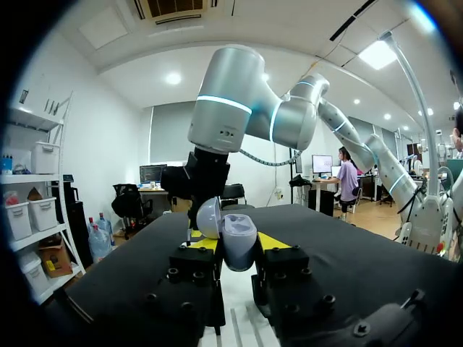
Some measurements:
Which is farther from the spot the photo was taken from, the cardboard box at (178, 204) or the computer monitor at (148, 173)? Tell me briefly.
The computer monitor, I'd say.
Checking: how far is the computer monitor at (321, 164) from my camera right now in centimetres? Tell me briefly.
Approximately 256.3 cm.
